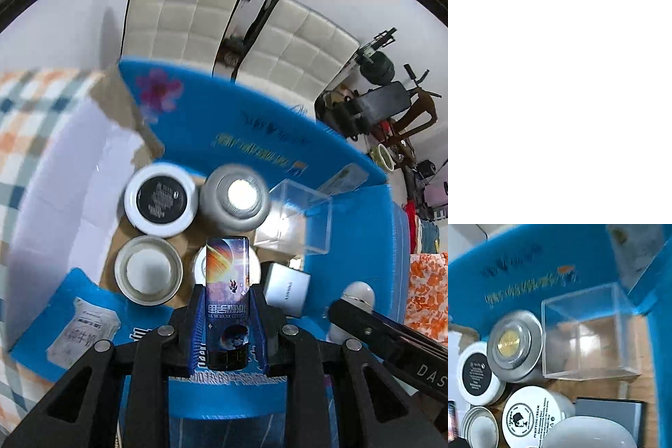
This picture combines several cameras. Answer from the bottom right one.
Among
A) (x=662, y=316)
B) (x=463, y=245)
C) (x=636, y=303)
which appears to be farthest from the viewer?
(x=463, y=245)

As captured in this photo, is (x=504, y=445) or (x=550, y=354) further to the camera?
(x=504, y=445)

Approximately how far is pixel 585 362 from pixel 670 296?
0.376 ft

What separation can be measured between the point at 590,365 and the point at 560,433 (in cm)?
15.3

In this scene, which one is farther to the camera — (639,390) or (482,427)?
(482,427)

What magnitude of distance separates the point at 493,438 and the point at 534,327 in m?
0.137

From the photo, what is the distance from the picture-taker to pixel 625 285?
0.231m

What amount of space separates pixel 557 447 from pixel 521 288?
0.647ft

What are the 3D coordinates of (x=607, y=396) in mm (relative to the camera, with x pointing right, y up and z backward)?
(48, -60, -231)

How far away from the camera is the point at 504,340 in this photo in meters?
0.245

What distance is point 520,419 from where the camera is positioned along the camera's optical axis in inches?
9.07

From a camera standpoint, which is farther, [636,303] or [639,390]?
[636,303]

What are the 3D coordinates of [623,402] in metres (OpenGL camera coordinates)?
(0.055, -0.058, -0.200)

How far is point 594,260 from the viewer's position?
0.215 metres

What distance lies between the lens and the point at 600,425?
0.098 metres

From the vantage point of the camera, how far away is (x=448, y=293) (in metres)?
0.277

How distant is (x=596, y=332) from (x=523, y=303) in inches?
3.59

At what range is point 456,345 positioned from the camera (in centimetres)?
32.0

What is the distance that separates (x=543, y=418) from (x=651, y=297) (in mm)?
154

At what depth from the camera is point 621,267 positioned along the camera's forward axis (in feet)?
0.701

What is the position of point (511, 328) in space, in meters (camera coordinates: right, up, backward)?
(-0.049, 0.009, -0.242)

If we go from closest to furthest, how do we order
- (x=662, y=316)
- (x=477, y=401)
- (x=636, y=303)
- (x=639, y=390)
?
(x=662, y=316) < (x=639, y=390) < (x=636, y=303) < (x=477, y=401)

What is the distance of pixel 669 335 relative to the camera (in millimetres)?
179
